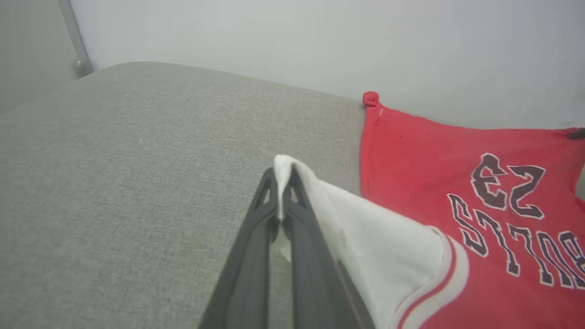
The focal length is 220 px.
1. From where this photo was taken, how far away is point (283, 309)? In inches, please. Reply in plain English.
Looks like 5.6 inches.
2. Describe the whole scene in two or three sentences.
A dark gripper is holding a piece of white fabric with a red stripe above a grey surface. A red garment with dark, white-outlined numbers and letters is spread out on the right side. A pale wall is visible in the background.
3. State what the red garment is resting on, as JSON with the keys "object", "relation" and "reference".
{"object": "red garment", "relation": "on", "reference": "grey surface"}
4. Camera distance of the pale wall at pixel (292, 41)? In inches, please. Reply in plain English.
21.3 inches.
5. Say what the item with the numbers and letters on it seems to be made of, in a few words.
Soft fabric
